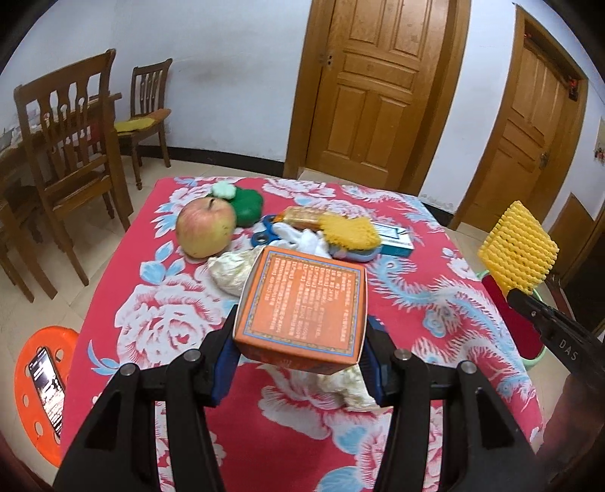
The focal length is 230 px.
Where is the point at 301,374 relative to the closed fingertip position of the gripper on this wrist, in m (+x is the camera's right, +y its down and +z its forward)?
(0.002, 0.075, 0.055)

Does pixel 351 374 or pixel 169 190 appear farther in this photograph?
pixel 169 190

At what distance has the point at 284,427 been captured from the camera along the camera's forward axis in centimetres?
14.8

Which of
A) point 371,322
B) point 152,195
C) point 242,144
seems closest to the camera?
point 371,322

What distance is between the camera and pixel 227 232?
251 millimetres

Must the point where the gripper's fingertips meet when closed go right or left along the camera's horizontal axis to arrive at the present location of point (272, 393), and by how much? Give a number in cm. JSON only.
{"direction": "left", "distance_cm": 2.2}

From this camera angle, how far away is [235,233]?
0.310 meters

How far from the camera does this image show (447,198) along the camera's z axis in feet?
4.672

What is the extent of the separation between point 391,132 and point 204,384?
5.879 feet

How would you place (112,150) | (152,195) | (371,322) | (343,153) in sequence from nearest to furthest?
(371,322) < (152,195) < (112,150) < (343,153)

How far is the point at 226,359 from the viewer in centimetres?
7.8

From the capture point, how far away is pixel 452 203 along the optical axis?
1427 millimetres

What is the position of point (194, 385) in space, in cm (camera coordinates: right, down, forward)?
(-3.5, 4.5, 6.2)

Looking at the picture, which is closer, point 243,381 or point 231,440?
point 231,440

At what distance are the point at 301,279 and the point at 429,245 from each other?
13.70 inches

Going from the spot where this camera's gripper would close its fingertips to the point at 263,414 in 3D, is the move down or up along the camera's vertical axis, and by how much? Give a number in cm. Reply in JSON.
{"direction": "down", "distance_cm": 9.9}

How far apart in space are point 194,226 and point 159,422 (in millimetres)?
197

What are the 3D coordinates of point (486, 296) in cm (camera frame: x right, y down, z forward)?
(30.2, 7.4, 28.2)

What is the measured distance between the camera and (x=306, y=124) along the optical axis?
1.505m

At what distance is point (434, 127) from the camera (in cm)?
114.0

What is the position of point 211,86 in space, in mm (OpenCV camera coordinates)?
(-629, -1172, 1272)

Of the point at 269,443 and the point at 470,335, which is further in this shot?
the point at 470,335

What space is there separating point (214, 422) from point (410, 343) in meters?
0.207

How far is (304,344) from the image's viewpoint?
0.079 metres

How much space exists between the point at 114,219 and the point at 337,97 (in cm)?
172.1

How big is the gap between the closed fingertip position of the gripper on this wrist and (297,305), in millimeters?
46

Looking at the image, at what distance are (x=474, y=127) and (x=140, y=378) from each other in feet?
5.768
